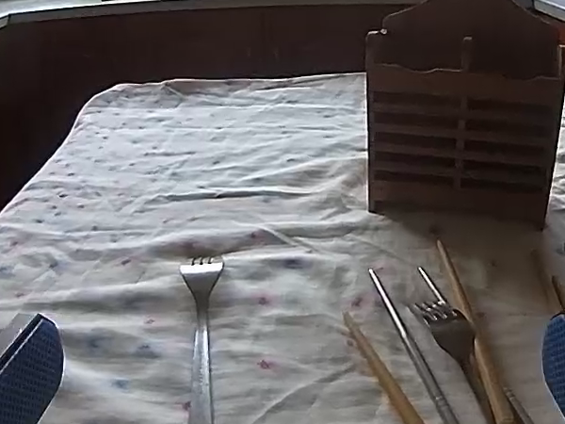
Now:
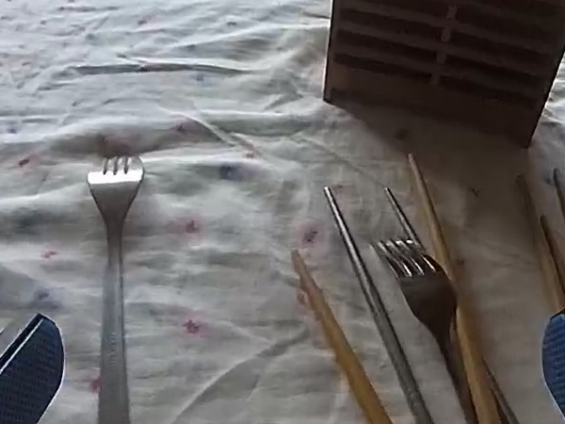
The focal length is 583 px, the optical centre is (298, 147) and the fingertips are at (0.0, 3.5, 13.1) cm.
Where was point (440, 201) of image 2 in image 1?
[464, 273]
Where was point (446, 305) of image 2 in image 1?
[467, 339]
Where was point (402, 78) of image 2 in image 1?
[430, 185]
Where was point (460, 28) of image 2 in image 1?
[471, 136]
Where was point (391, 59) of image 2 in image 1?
[419, 170]
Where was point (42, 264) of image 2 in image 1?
[144, 328]
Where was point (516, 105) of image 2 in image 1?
[526, 193]
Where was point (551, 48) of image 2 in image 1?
[547, 141]
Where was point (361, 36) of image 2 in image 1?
[393, 153]
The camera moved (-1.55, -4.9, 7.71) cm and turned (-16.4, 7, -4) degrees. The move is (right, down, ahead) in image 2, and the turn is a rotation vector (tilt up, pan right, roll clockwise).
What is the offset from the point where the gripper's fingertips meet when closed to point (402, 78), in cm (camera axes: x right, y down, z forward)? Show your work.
In image 1: (430, 185)
Lens distortion: small
Without the rotation = (430, 185) rotated by (16.4, -7, 4) degrees = (361, 24)
Shift in y = 24 - 78 = -54 px
Pixels from centre = 24 - 147 = -123 px
Depth = (focal length × move down - pixels from centre × move ahead) / shift = (583 × (-4.9) - (-123) × 7.71) / (-54) = (-2856.7 - (-948.33)) / (-54) = -1908.37 / (-54) = 35.3 cm
Right of the camera = (x - centre x) × depth / focal length = (402 - 298) × 35.3 / 583 = 6.3 cm
Down from the camera = (y - centre y) × depth / focal length = (78 - 147) × 35.3 / 583 = -4.2 cm
From the fingertips = (right, down, depth) - fingertips = (6.3, -4.2, 35.3) - (0.0, 3.5, 13.1) = (6.3, -7.7, 22.2) cm
Would the fingertips close on that exact spot? no
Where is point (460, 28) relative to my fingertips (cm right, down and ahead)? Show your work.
In image 1: (471, 136)
Lens distortion: small
Without the rotation = (471, 136) rotated by (16.4, -7, 4) degrees = (408, -24)
Shift in x = 408 - 460 = -52 px
Pixels from centre = 408 - 298 = 110 px
Depth = (focal length × move right - pixels from centre × move ahead) / shift = (583 × (-1.55) - 110 × 7.71) / (-52) = (-903.65 - 848.1) / (-52) = -1751.75 / (-52) = 33.7 cm
Right of the camera ≈ 9.8 cm
Down from the camera ≈ -7.1 cm
From the fingertips = (right, down, depth) - fingertips = (9.8, -7.1, 33.7) - (0.0, 3.5, 13.1) = (9.8, -10.6, 20.6) cm
Would the fingertips close on that exact spot? no
